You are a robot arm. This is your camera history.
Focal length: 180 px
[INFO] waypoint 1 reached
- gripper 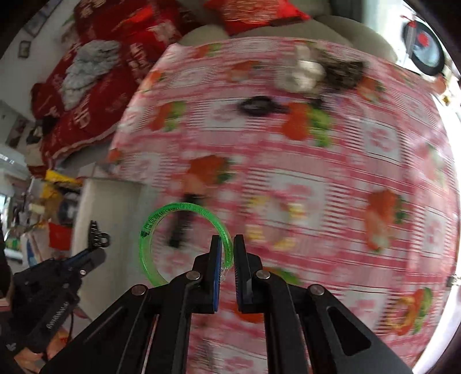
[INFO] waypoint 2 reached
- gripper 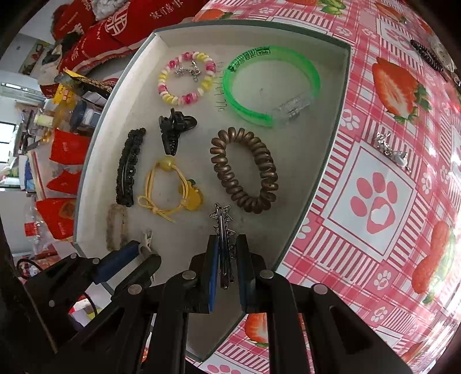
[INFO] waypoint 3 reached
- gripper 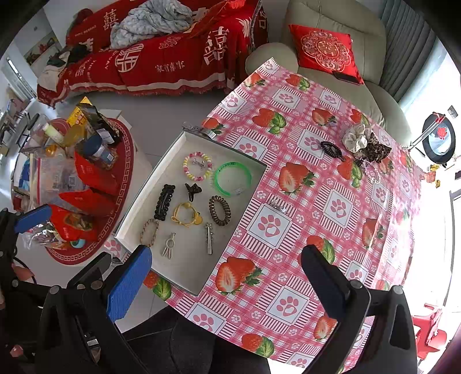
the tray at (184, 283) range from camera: 31.0 cm
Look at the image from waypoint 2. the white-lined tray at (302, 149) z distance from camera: 10.9 cm
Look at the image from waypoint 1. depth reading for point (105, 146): 123.9 cm
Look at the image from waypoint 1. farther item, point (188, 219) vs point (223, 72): point (223, 72)
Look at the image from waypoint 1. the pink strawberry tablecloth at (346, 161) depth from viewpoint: 19.2 cm
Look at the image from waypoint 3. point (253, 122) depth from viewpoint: 43.2 cm
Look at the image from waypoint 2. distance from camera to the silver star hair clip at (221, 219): 12.8 cm
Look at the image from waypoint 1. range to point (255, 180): 22.5 cm
